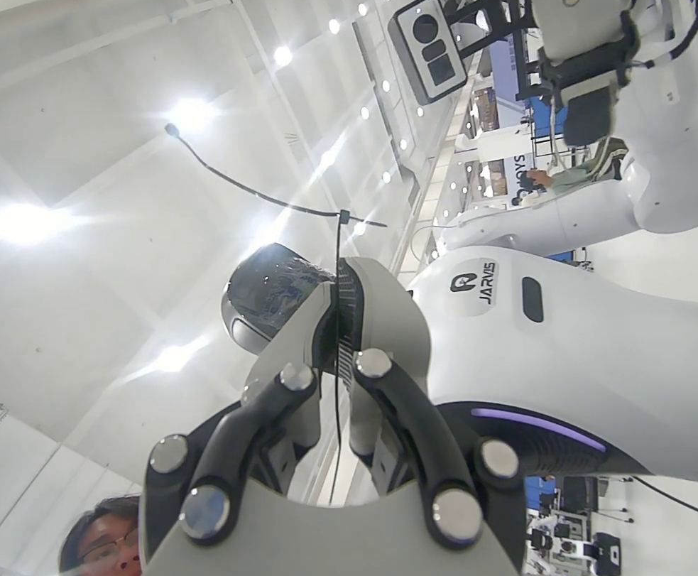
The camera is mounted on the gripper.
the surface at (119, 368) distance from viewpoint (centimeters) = 346
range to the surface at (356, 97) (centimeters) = 589
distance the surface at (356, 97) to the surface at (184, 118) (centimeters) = 332
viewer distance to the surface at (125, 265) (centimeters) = 343
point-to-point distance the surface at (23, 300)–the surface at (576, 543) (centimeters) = 601
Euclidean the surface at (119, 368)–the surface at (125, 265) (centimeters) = 113
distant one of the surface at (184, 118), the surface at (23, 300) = surface at (184, 118)
